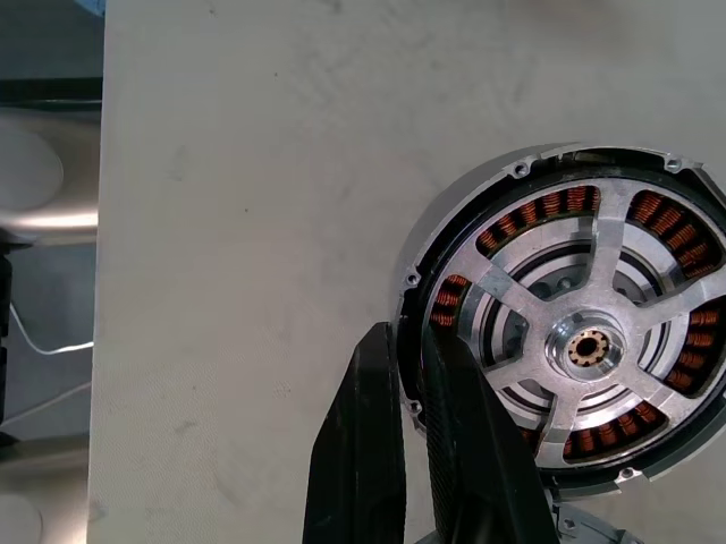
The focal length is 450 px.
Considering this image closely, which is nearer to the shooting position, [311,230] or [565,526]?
[565,526]

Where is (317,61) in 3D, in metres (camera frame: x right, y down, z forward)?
(-0.016, -0.085, 0.181)

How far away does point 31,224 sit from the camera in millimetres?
313

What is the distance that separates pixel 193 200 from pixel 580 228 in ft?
0.47

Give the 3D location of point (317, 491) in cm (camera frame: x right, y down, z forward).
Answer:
(-0.6, 3.1, 6.3)

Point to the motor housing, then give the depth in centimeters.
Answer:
(566, 340), 9.3 centimeters

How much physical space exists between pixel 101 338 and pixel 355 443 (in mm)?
146

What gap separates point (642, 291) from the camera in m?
0.10

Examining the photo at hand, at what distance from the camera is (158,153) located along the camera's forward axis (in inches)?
7.10

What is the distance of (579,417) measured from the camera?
102 mm

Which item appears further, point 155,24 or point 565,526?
point 155,24

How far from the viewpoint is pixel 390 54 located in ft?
0.59

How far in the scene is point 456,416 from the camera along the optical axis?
0.233ft

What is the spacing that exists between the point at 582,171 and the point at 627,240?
20mm

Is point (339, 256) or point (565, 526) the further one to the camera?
point (339, 256)

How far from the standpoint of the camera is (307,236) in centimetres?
17.9

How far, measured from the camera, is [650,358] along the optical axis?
0.10 metres

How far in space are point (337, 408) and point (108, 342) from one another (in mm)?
137
